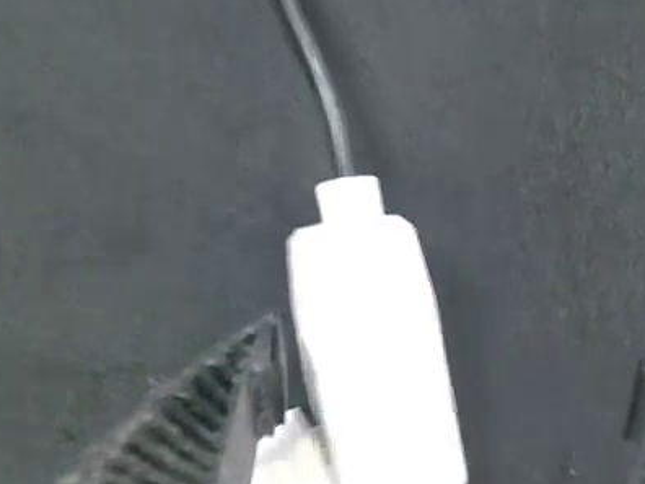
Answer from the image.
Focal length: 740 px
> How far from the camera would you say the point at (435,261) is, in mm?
151 millimeters
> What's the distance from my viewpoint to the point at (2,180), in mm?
136 millimeters
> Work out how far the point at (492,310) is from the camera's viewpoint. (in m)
0.154 meters
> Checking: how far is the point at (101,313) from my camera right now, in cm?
14.0 centimeters
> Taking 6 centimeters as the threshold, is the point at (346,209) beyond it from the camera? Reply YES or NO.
YES
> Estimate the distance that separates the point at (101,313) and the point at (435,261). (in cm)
6.6 centimeters
